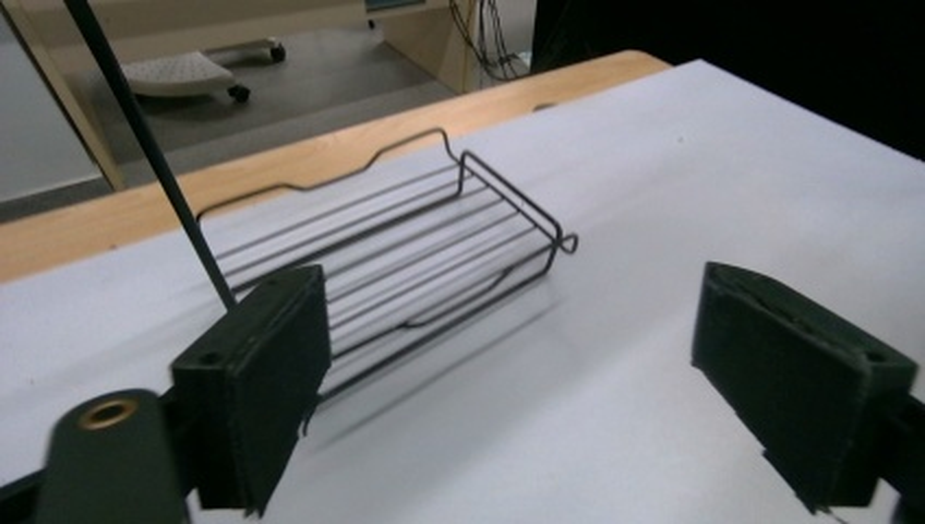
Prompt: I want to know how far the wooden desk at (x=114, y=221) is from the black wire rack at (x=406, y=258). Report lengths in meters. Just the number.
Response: 0.242

